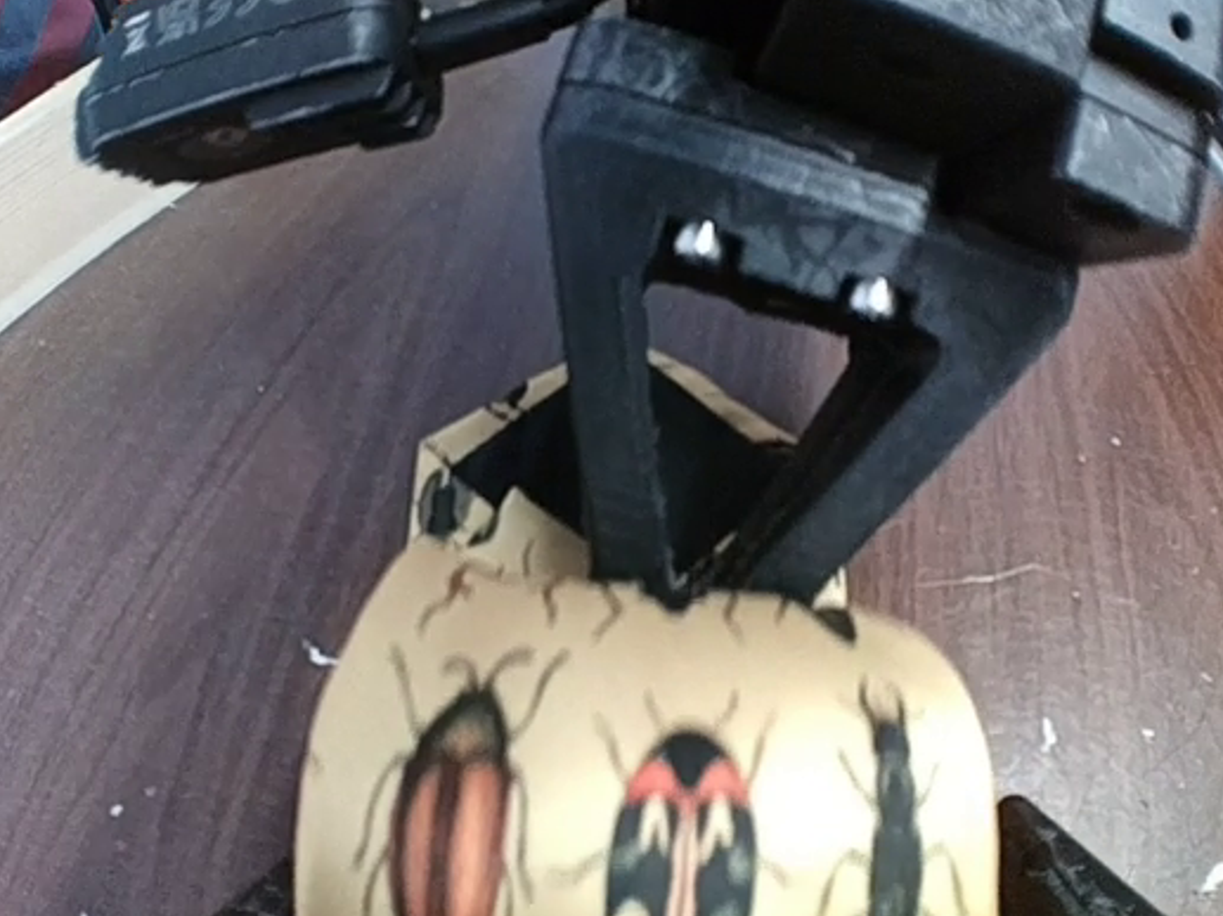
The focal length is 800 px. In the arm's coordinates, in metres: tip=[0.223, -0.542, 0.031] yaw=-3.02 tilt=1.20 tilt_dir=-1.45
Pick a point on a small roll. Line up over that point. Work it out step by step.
Small roll: at (576, 779)
Where the gripper would land: (690, 848)
Offset right in the image ≈ -0.010 m
Offset up in the image ≈ -0.005 m (as if seen from straight overhead; perspective puts the point's pixel above the landing spot)
Image right, in the arm's axes = (cos(yaw), sin(yaw)) = (cos(-3.02), sin(-3.02)) = (-0.993, -0.121)
Image up, in the arm's axes = (-sin(yaw), cos(yaw)) = (0.121, -0.993)
Move = offset right · image right + offset up · image up = -0.010 · (-0.993, -0.121) + (-0.005) · (0.121, -0.993) = (0.009, 0.006) m
New position = tip + move = (0.223, -0.542) + (0.009, 0.006) = (0.232, -0.536) m
Length of the move = √(0.009² + 0.006²) = 0.011 m
Lined up before moving (within 0.02 m)? 0.011 < 0.02, so yes
